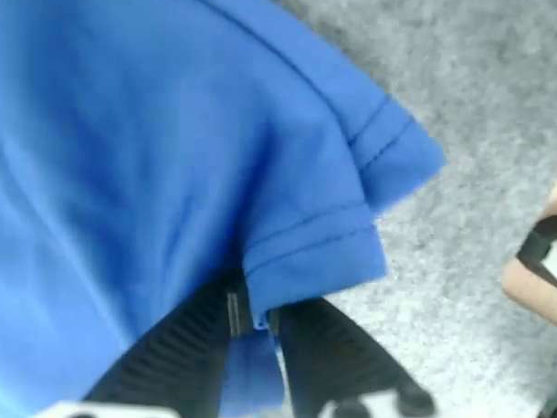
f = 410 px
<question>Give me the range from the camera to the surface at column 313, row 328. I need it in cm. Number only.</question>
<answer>10.3</answer>
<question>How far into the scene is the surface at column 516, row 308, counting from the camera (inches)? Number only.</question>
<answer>5.9</answer>
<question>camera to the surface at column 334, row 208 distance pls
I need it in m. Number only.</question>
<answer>0.099</answer>
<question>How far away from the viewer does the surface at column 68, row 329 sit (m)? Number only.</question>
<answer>0.126</answer>
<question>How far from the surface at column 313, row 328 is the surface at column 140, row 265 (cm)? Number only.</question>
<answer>5.2</answer>
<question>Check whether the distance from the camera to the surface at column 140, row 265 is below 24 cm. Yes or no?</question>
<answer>yes</answer>
